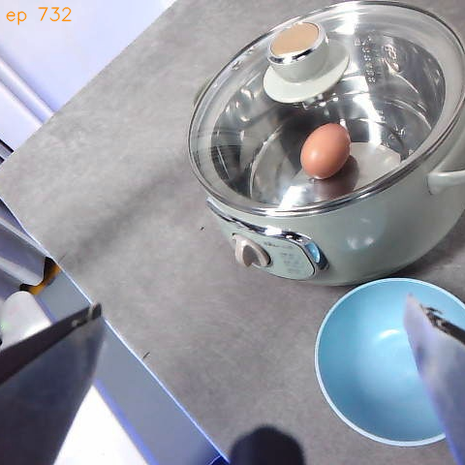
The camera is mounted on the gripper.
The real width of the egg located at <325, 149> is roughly 5.3 cm.
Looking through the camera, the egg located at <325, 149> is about 40.4 cm away.
